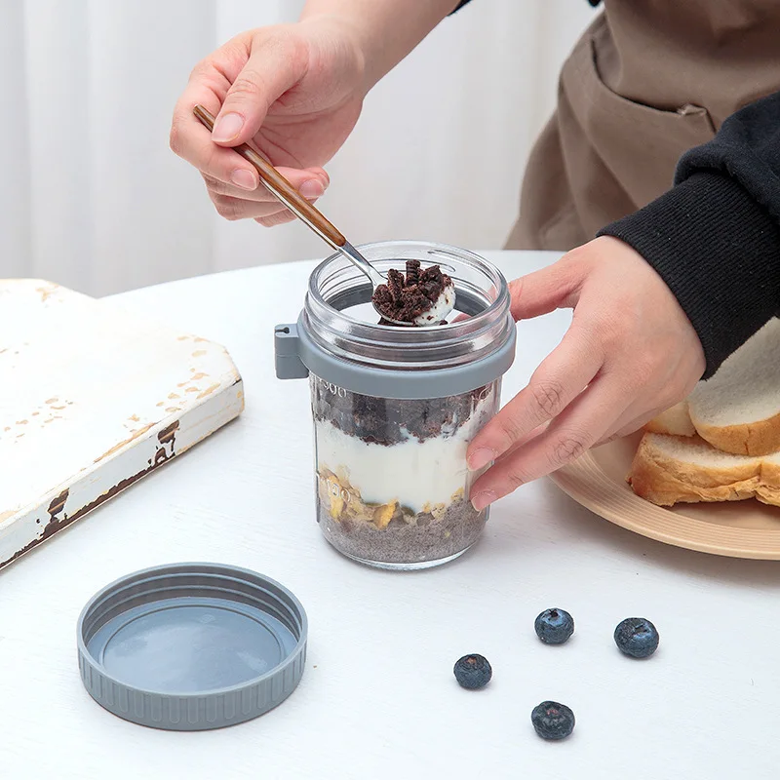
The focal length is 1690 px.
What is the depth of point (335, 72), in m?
0.904
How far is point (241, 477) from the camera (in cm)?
78.7
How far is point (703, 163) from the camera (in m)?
0.763
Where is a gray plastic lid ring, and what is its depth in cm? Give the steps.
Pixel: (192, 646)
Endpoints: (79, 652), (305, 641)
Size in the image = √((305 - 79)² + (652 - 641)²) = 226 px
Physical size ≈ 8.9 cm
Depth = focal length × physical size / size in the image = 1690 × 8.9 / 226 = 66.6 cm
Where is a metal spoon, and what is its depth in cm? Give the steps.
Pixel: (303, 211)
Endpoints: (196, 105), (446, 314)
Size in the image = √((446 - 196)² + (314 - 105)²) = 326 px
Physical size ≈ 14.6 cm
Depth = focal length × physical size / size in the image = 1690 × 14.6 / 326 = 75.7 cm
